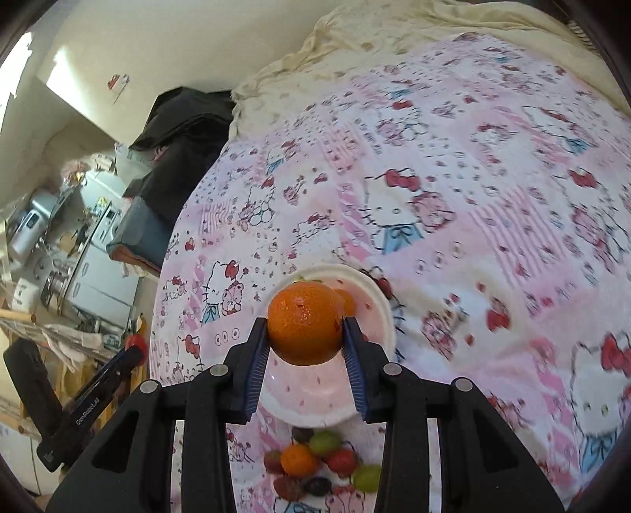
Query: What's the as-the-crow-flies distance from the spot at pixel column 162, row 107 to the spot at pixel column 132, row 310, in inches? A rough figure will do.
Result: Roughly 83 inches in a straight line.
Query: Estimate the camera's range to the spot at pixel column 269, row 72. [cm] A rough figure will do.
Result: Roughly 104 centimeters.
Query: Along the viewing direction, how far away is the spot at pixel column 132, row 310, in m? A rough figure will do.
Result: Close to 2.11 meters.
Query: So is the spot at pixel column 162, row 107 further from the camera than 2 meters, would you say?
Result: no
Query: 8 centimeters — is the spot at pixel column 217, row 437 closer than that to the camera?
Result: yes
